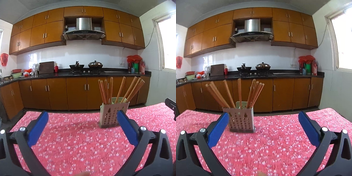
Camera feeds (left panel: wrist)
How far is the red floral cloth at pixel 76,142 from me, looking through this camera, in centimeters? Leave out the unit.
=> 29.5
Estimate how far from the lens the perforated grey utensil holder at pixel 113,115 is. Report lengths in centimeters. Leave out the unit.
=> 36.7
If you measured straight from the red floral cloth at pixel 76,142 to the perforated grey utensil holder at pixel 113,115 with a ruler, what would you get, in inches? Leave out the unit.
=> 8.1
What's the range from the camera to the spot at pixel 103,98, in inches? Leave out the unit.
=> 12.8
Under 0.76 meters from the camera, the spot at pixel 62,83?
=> no
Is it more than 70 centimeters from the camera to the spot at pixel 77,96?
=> yes
